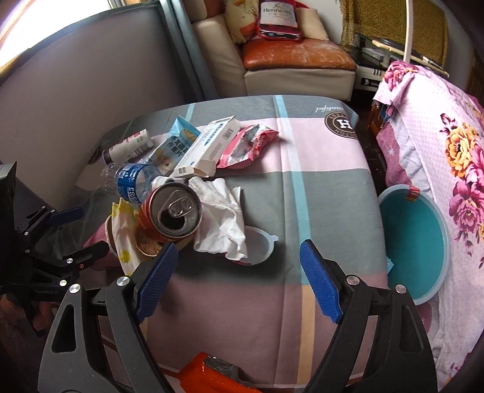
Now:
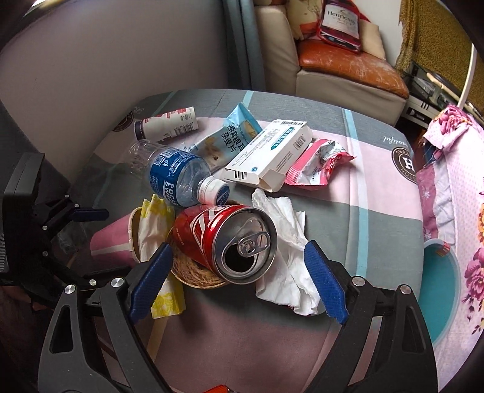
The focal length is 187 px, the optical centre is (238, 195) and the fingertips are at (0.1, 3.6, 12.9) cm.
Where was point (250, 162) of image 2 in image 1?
[190, 159]
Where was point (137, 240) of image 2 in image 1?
[113, 234]
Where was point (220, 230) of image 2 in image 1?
[152, 202]
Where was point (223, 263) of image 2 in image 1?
[162, 225]
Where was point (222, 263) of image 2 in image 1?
[160, 225]
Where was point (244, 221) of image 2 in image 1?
[171, 193]
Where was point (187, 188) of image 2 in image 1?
[145, 189]
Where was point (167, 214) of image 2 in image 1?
[133, 212]
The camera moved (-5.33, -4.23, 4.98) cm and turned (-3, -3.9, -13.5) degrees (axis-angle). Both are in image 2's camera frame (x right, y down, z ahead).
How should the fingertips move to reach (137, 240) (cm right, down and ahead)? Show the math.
In image 1: (113, 234)
Lens distortion: too large to triangulate
Depth ≈ 15.4 cm
Right of the camera ≈ -9.6 cm
Down from the camera ≈ 4.3 cm
From the fingertips = (right, down, depth) − fingertips = (-9.6, 4.3, 15.4) − (0.1, 3.6, 12.9) = (-9.7, 0.7, 2.5) cm
Is that point where the fingertips would close? no
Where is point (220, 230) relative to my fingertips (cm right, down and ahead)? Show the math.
In image 1: (152, 202)
Lens distortion: small
Corrected for the turn = (152, 202) rotated by (3, 3.9, 13.5) degrees = (169, 174)
Shift in y = 174 − 230 = -56 px
Pixels from centre = 174 − 195 = -21 px
Depth = (focal length × move down − pixels from centre × move ahead) ÷ shift = (187 × (-4.23) − (-21) × 4.98) ÷ (-56) = (-791.01 − (-104.58)) ÷ (-56) = -686.43 ÷ (-56) = 12.3 cm
Right of the camera = (x − centre x) × depth ÷ focal length = (220 − 238) × 12.3 ÷ 187 = -1.2 cm
Down from the camera = (y − centre y) × depth ÷ focal length = (230 − 195) × 12.3 ÷ 187 = 2.3 cm
From the fingertips = (right, down, depth) − fingertips = (-1.2, 2.3, 12.3) − (0.1, 3.6, 12.9) = (-1.3, -1.3, -0.6) cm
Is that point where the fingertips would close? maybe
